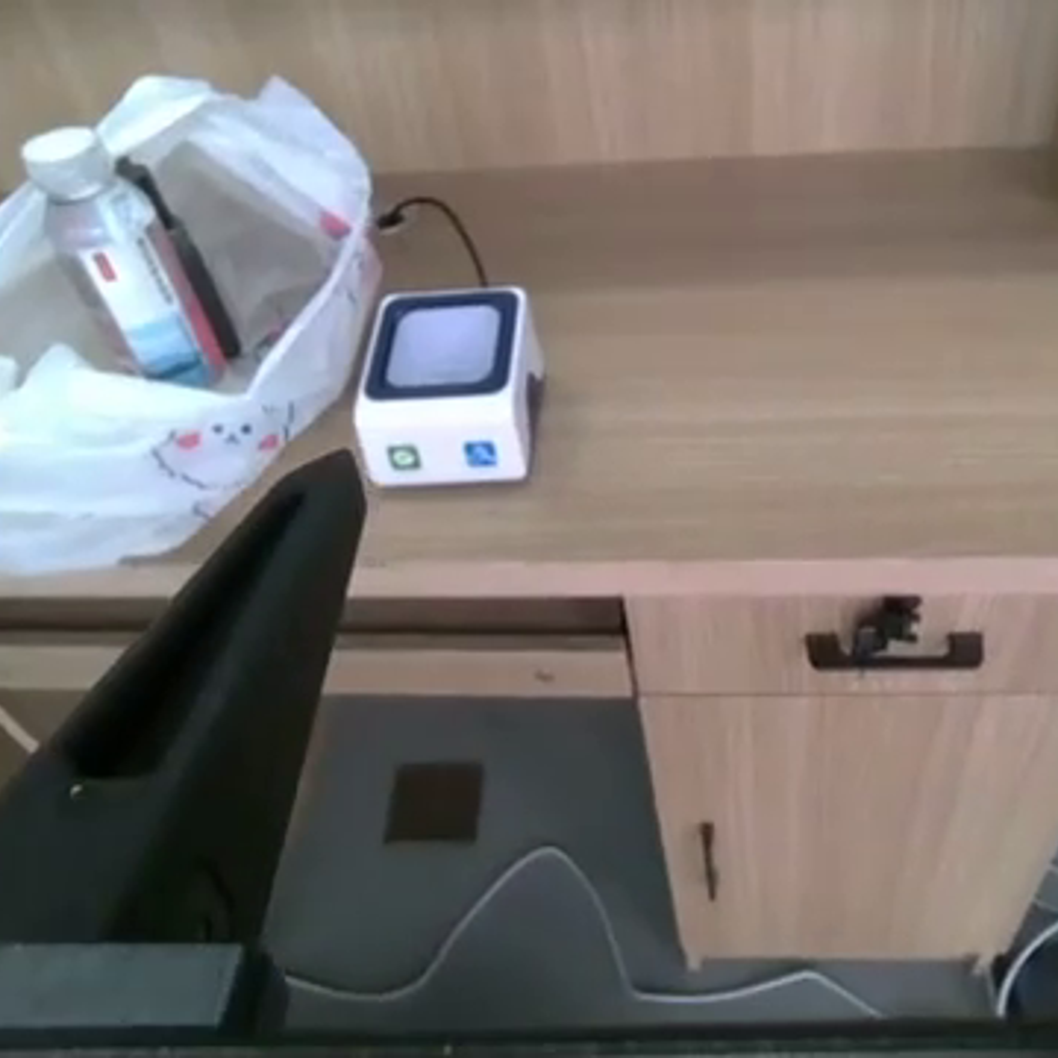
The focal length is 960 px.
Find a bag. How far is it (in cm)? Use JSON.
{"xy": [63, 465], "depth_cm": 51.3}
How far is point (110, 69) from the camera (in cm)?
81.3
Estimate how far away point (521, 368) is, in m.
0.564
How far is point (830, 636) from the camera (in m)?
0.574
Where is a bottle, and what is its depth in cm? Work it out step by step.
Pixel: (104, 224)
Edge pixels: (78, 286), (168, 235)
Span in pixels = sqrt((168 - 78)^2 + (286 - 235)^2) = 103 px
Real span: about 5.4 cm
Depth = focal length * real span / span in pixels = 960 * 5.4 / 103 = 50.3 cm
